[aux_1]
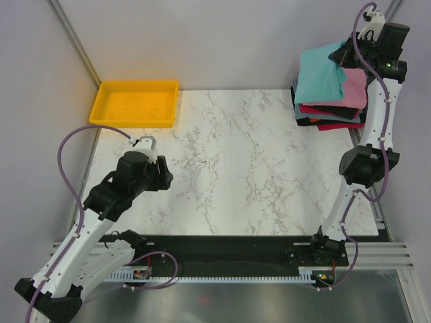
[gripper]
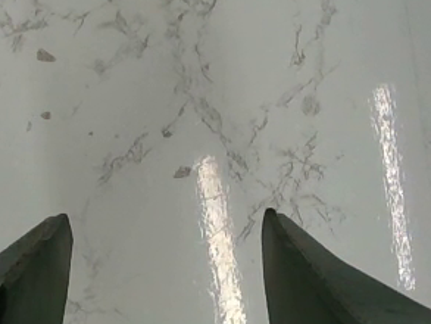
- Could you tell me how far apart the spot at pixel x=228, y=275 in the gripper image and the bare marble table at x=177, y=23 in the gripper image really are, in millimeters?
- 156 mm.
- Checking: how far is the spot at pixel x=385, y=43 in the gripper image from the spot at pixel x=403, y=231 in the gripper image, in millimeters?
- 124 mm.
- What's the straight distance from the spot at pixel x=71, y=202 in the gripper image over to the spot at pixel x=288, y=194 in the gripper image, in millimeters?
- 134 mm.
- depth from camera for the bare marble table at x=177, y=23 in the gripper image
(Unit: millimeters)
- 343 mm.
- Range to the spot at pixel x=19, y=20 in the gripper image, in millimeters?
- 316 mm.
